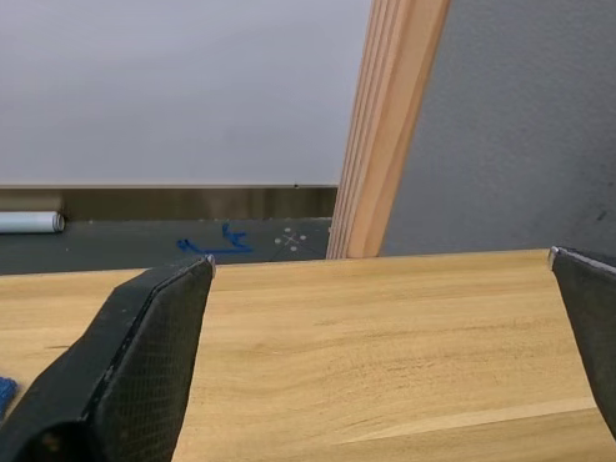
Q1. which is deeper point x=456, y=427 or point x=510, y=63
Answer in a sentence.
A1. Given point x=456, y=427 and point x=510, y=63, the farther one from the lens is point x=510, y=63.

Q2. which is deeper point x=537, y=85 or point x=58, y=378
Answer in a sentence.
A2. Given point x=537, y=85 and point x=58, y=378, the farther one from the lens is point x=537, y=85.

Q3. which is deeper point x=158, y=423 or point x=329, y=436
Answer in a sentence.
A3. Given point x=158, y=423 and point x=329, y=436, the farther one from the lens is point x=329, y=436.

